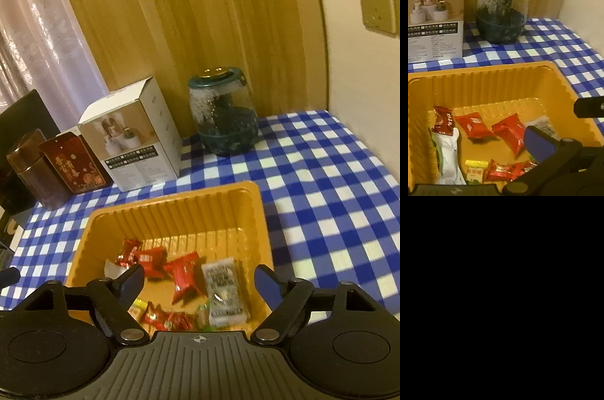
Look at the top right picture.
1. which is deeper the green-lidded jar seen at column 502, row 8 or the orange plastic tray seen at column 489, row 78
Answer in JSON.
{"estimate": "green-lidded jar"}
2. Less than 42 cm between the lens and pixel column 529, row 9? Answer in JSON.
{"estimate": false}
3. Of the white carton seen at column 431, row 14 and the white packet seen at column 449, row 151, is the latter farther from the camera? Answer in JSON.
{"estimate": false}
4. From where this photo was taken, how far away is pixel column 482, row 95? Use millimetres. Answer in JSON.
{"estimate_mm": 357}
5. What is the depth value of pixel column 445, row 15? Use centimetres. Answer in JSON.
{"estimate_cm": 35.4}
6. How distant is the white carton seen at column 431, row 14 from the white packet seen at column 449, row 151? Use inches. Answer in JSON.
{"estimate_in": 9.6}
